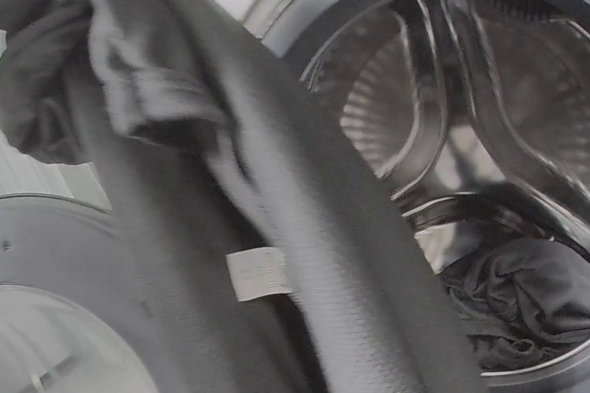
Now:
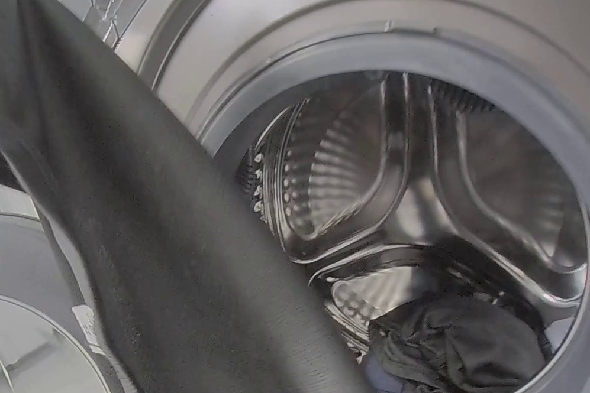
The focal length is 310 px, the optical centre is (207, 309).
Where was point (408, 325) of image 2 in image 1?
[470, 278]
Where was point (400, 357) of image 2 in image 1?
[469, 313]
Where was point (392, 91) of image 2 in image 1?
[417, 39]
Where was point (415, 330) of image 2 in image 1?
[480, 282]
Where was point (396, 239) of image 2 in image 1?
[437, 194]
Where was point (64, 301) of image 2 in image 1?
[95, 280]
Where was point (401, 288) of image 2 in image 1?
[443, 250]
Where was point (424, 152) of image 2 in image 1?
[456, 98]
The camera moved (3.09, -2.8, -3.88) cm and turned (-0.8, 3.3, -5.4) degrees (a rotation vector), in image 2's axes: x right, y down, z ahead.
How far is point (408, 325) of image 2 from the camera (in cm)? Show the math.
Same point in image 1: (470, 278)
Lens distortion: too large to triangulate
Estimated depth ≈ 31.7 cm
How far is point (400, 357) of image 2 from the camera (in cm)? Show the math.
Same point in image 1: (469, 313)
Lens distortion: too large to triangulate
Estimated depth ≈ 29.9 cm
